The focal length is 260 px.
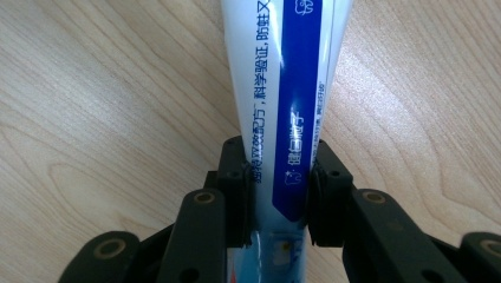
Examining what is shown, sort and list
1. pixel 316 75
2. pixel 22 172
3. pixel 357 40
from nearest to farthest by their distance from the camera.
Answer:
1. pixel 316 75
2. pixel 357 40
3. pixel 22 172

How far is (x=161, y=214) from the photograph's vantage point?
12.9cm

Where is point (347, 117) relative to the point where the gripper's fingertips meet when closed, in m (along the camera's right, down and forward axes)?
(0.034, -0.017, 0.001)

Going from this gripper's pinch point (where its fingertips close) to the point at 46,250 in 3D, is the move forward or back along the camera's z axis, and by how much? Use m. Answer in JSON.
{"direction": "forward", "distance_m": 0.025}

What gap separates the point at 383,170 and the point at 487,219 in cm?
5.9

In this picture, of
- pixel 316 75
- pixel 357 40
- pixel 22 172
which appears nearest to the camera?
pixel 316 75

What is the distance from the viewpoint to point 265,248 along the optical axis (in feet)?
0.28

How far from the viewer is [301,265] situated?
8.7 cm

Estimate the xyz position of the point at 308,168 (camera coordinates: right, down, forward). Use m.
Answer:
(0.018, 0.008, 0.079)

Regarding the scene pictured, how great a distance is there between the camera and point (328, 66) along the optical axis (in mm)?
72

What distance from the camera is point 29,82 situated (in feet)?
0.37

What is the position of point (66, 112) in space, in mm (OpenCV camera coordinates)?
(-84, -13, 116)

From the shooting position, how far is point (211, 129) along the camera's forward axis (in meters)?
0.12

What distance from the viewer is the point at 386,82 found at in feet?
0.36

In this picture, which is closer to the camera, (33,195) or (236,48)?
(236,48)

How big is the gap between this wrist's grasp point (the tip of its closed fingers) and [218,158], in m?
0.03

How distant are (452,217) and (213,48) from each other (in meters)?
0.14

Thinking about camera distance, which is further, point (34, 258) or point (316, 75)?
point (34, 258)

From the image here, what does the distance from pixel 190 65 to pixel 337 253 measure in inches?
4.63

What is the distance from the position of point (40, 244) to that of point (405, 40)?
203 mm

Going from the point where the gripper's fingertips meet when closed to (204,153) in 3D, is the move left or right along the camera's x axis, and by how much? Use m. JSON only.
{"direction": "left", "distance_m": 0.030}

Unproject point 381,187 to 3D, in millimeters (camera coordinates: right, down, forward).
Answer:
(62, 22, 122)

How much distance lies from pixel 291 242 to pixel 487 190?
0.11 m

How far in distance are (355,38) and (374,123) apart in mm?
37

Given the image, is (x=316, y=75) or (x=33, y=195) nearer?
(x=316, y=75)

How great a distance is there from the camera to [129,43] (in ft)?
0.35

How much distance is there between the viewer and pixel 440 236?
12.8cm
